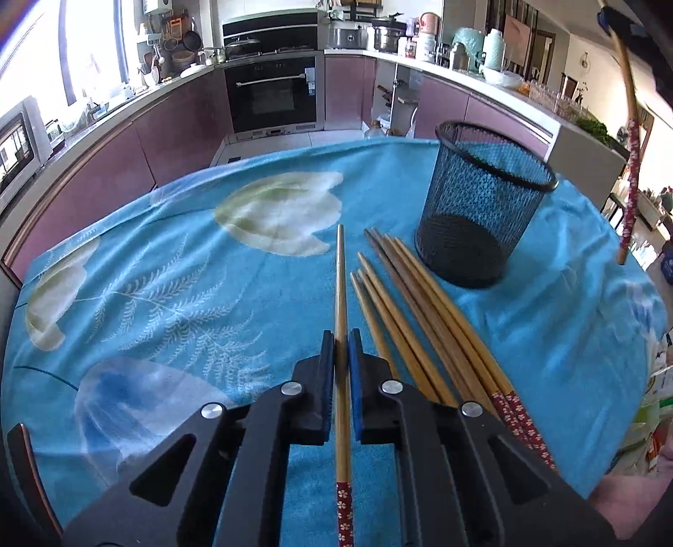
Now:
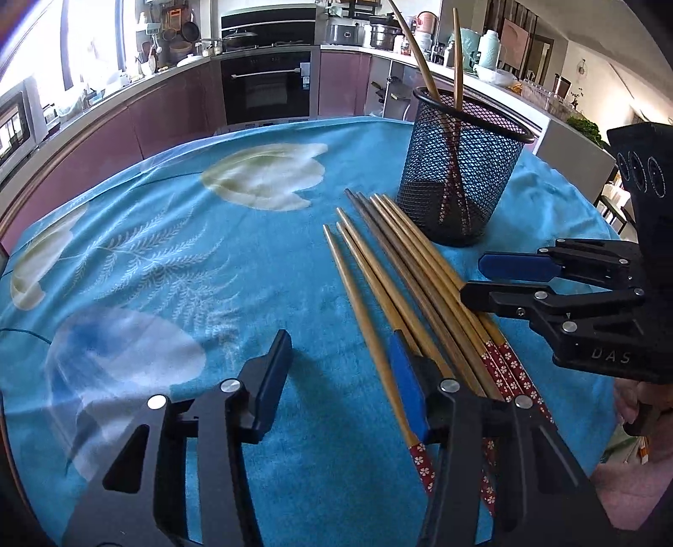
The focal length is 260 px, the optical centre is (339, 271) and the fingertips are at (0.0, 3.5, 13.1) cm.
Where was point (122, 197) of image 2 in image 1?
[134, 235]
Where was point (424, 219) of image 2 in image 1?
[446, 259]
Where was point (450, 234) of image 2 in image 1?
[471, 276]
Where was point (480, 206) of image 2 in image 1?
[502, 245]
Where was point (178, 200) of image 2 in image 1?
[192, 241]
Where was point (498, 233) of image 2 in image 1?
[517, 266]
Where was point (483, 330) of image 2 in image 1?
[494, 380]
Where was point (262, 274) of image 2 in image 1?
[288, 329]
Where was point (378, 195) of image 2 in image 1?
[398, 238]
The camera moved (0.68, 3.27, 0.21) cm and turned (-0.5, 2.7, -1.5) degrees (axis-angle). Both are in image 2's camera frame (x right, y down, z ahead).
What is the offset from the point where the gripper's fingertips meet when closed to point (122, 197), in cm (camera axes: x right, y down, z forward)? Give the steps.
Same point in image 1: (134, 235)
Lens distortion: too large to triangulate
Depth by eye ≈ 19.4 cm
Right of the camera ≈ -23.0 cm
Down from the camera ≈ -7.8 cm
Offset = (right, down, depth) − fingertips = (-23.0, -7.8, 19.4) − (0.0, 3.5, 13.1) = (-23.0, -11.3, 6.3) cm
Between the fingers? no
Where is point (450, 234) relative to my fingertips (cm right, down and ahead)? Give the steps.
Same point in image 1: (471, 276)
Lens distortion: too large to triangulate
Depth by eye ≈ 17.7 cm
Right of the camera ≈ 8.2 cm
Down from the camera ≈ -2.7 cm
Offset = (right, down, depth) − fingertips = (8.2, -2.7, 17.7) − (0.0, 3.5, 13.1) = (8.2, -6.2, 4.6) cm
Between the fingers? no
